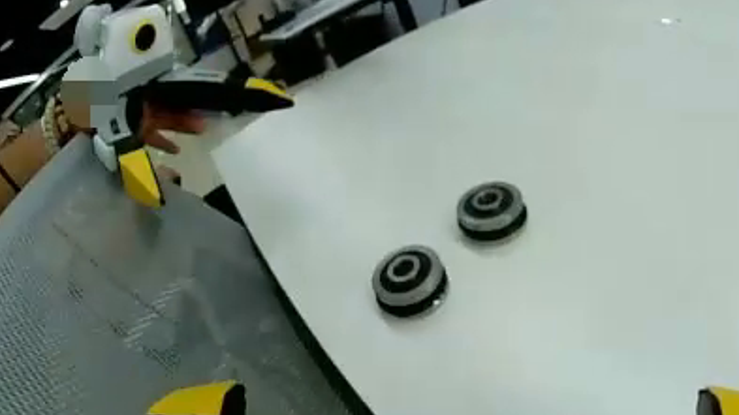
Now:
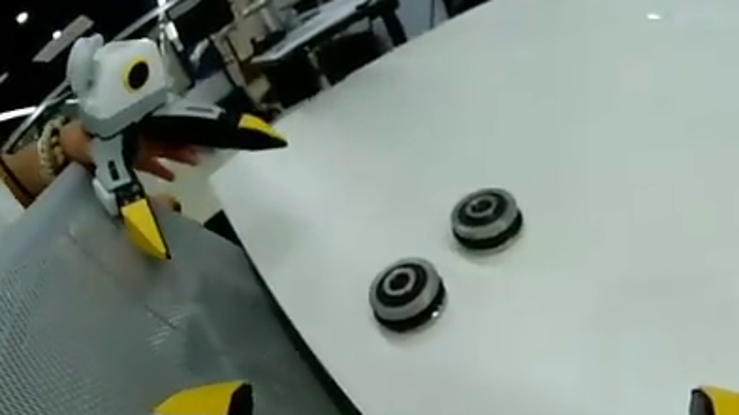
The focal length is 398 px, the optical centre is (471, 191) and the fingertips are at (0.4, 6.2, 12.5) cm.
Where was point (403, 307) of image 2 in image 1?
[405, 293]
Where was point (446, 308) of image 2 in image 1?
[448, 297]
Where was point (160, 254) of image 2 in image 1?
[158, 209]
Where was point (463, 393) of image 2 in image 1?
[462, 388]
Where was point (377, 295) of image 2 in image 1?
[380, 280]
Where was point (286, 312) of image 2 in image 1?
[286, 292]
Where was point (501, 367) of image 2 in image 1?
[502, 365]
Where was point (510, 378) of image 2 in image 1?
[511, 377]
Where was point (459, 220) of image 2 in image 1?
[465, 211]
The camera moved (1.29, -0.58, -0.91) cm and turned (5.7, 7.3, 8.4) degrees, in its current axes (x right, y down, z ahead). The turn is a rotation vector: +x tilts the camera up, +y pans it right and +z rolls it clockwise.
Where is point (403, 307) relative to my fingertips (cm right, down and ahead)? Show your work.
Match in image 1: (405, 293)
Lens distortion: too large to triangulate
Estimated depth ≈ 20.4 cm
Right of the camera ≈ -3.7 cm
Down from the camera ≈ 6.1 cm
From the fingertips = (right, down, depth) - fingertips = (-3.7, 6.1, 20.4) - (0.4, 6.2, 12.5) = (-4.1, -0.1, 7.9) cm
If I closed now, would that point be between the fingertips? no
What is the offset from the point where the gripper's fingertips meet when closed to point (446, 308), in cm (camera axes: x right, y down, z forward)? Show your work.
Match in image 1: (448, 297)
Lens distortion: too large to triangulate
Estimated depth ≈ 21.8 cm
Right of the camera ≈ -1.5 cm
Down from the camera ≈ 6.6 cm
From the fingertips = (right, down, depth) - fingertips = (-1.5, 6.6, 21.8) - (0.4, 6.2, 12.5) = (-1.9, 0.4, 9.3) cm
If I closed now, would that point be between the fingertips? no
